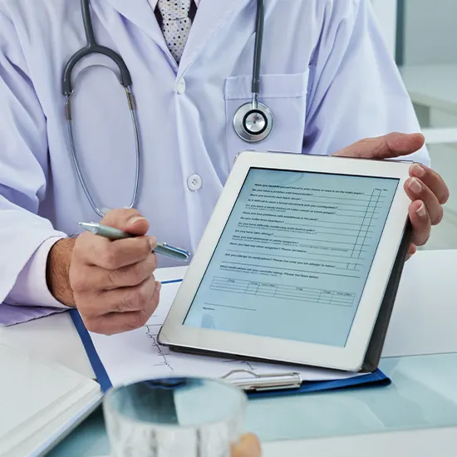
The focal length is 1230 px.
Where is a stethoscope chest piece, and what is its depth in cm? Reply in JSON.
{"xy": [253, 122], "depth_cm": 154.7}
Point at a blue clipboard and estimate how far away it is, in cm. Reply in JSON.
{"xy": [304, 386], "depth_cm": 103.9}
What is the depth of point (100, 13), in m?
1.503
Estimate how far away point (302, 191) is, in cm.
119.2
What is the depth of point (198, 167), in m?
1.526
